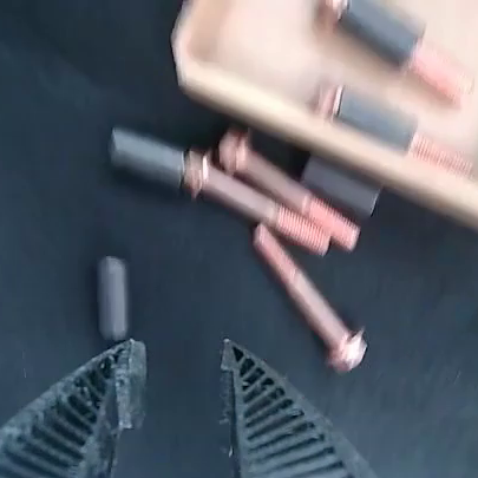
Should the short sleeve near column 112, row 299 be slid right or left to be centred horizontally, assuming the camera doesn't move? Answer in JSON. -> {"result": "right"}
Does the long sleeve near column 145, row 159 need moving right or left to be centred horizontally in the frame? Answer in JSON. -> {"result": "right"}
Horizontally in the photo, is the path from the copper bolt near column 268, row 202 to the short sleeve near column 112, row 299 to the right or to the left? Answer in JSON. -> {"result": "left"}
